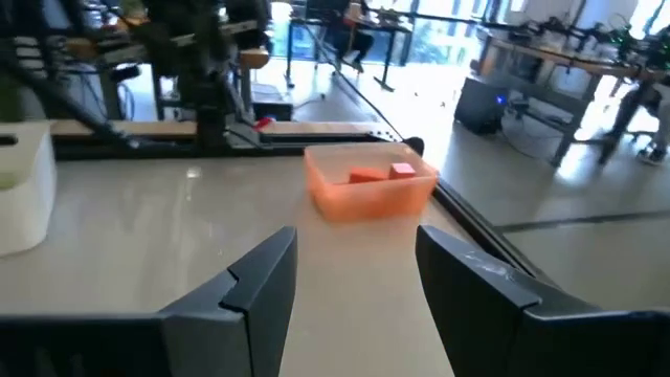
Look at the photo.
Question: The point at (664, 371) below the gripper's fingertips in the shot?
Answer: yes

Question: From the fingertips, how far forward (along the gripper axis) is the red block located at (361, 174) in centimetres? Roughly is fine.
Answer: 42 cm

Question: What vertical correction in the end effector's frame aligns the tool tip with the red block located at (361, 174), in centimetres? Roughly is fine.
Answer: 12 cm down

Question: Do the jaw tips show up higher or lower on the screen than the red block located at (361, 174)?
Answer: lower

